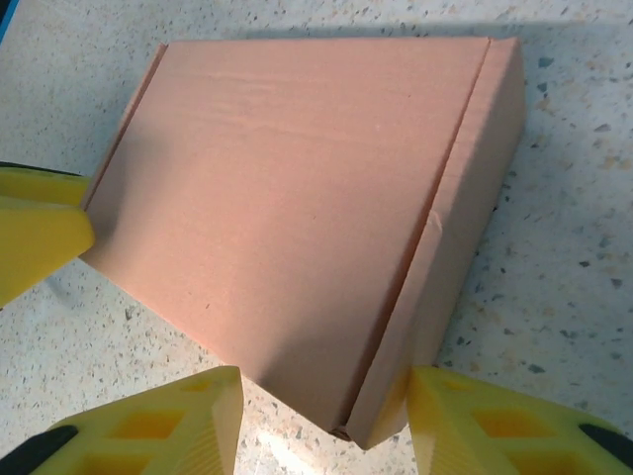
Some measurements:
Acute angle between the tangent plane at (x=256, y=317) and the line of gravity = 86°
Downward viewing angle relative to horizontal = 55°
